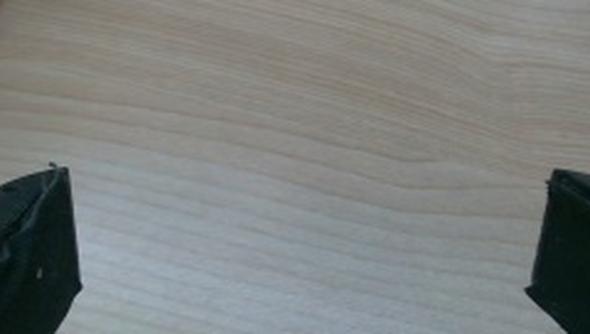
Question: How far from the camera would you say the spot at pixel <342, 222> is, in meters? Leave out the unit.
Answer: 0.177

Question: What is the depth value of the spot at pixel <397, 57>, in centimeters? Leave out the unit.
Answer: 20.8

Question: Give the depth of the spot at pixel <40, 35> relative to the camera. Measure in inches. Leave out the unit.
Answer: 8.0

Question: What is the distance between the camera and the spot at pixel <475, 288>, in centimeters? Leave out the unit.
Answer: 17.0

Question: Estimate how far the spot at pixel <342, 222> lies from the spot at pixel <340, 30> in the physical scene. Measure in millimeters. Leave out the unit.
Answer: 81

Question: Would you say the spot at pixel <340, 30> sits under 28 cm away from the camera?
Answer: Yep

